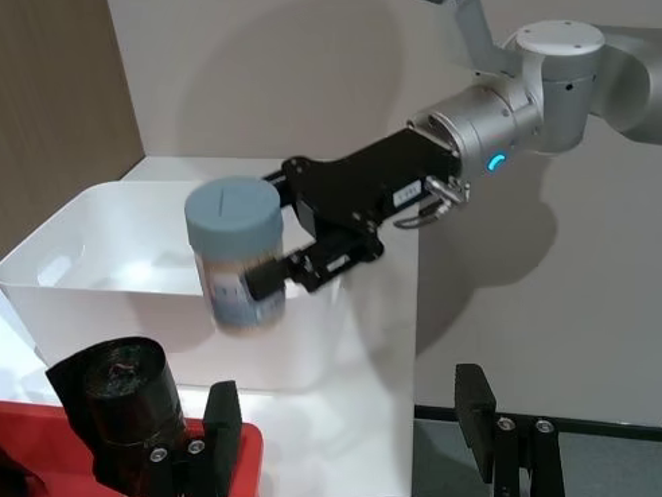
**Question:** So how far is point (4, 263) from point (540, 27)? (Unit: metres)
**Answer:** approximately 0.482 metres

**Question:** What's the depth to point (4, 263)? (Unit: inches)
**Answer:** approximately 18.5 inches

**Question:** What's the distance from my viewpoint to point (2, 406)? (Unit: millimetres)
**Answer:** approximately 389 millimetres

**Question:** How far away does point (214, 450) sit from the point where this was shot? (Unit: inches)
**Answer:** approximately 5.9 inches

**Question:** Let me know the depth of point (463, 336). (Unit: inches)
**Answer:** approximately 42.3 inches

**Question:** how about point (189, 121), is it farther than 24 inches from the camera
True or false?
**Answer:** true

